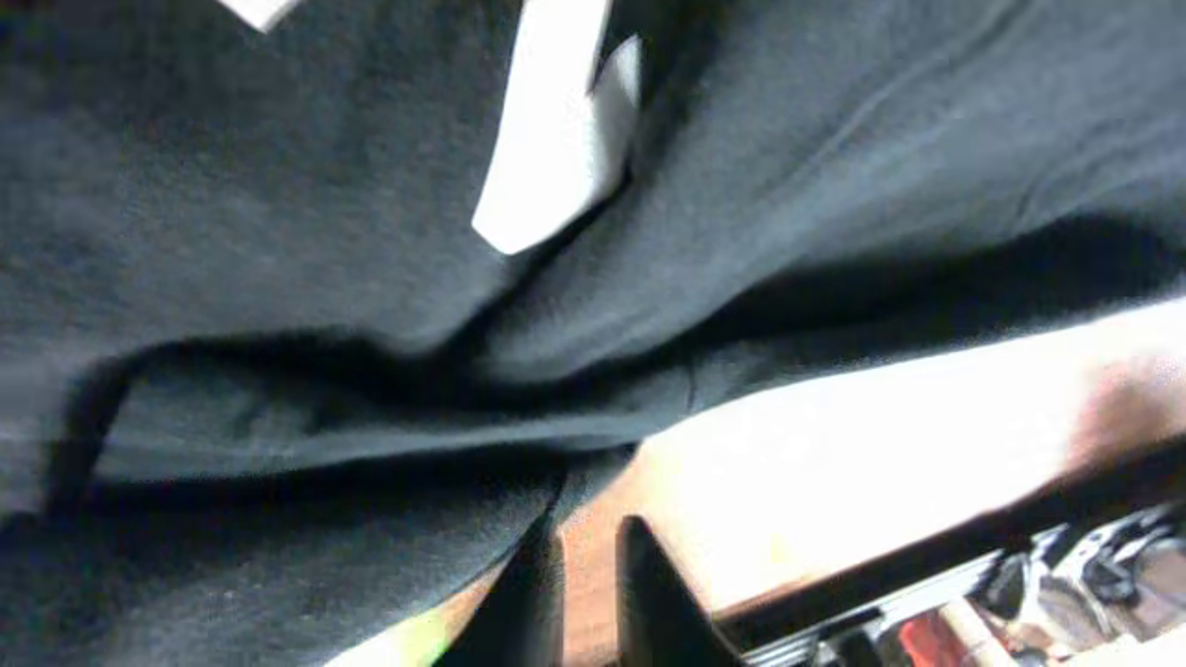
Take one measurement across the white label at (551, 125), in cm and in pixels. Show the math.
Real span: about 2.8 cm
Opposite edges: (502, 114), (628, 144)
Span in pixels = sqrt((628 - 502)^2 + (144 - 114)^2) = 130 px
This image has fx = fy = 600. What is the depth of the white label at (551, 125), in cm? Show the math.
Distance = focal length * real span / span in pixels = 600 * 2.8 / 130 = 12.9 cm
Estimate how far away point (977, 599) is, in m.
0.414
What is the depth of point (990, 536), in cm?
39.0
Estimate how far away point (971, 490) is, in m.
0.338
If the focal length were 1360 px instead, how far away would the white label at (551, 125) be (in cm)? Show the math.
Distance = focal length * real span / span in pixels = 1360 * 2.8 / 130 = 29.3 cm
